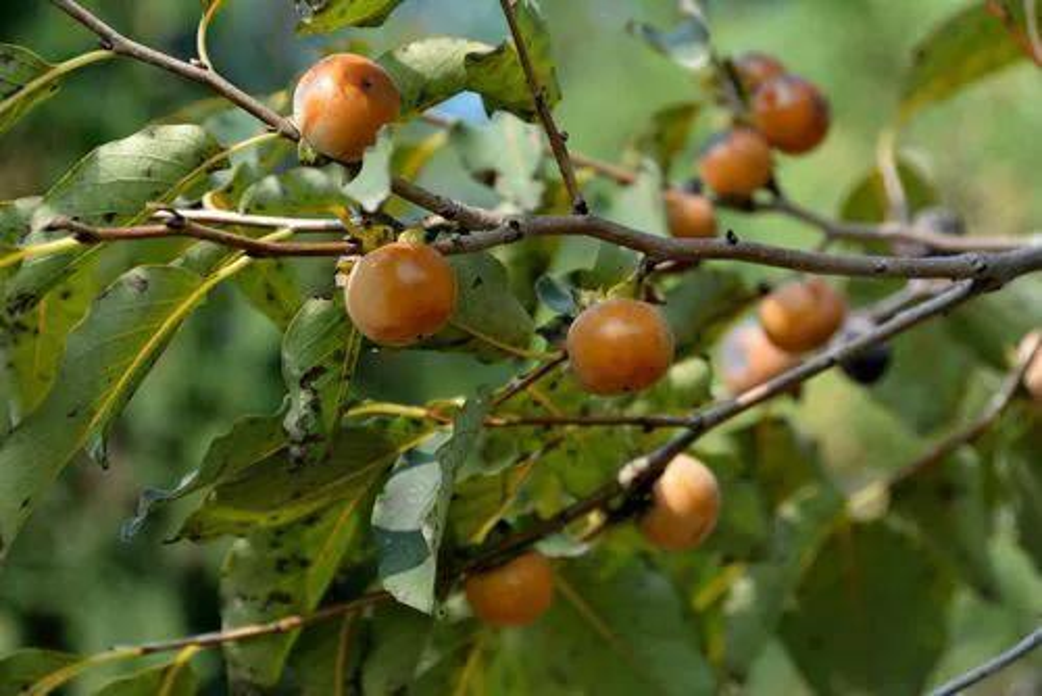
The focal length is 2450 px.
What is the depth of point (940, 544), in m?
0.80
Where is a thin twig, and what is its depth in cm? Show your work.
Position in the image: (201, 234)
Opposite edges: (48, 226), (355, 251)
Size in pixels = √((355 - 48)² + (251 - 226)²) = 308 px
True size ≈ 6.8 cm
Distance from the camera = focal length × true size / size in pixels = 2450 × 6.8 / 308 = 54.1 cm
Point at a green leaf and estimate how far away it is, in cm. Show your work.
Position in the image: (299, 482)
Opposite edges: (178, 534), (430, 430)
Size in pixels = √((430 - 178)² + (534 - 430)²) = 273 px
True size ≈ 6.8 cm
Distance from the camera = focal length × true size / size in pixels = 2450 × 6.8 / 273 = 61.0 cm
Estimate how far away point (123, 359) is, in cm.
57.5
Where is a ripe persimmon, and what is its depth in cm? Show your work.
Position in the image: (401, 292)
Opposite edges: (349, 313), (455, 276)
Size in pixels = √((455 - 349)² + (313 - 276)²) = 112 px
True size ≈ 2.5 cm
Distance from the camera = focal length × true size / size in pixels = 2450 × 2.5 / 112 = 54.7 cm
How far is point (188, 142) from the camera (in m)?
0.57
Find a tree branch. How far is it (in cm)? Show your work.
Position in the image: (711, 419)
Opposite edges: (461, 569), (974, 282)
Size in pixels = √((974 - 461)² + (569 - 282)²) = 588 px
True size ≈ 15.1 cm
Distance from the camera = focal length × true size / size in pixels = 2450 × 15.1 / 588 = 62.9 cm
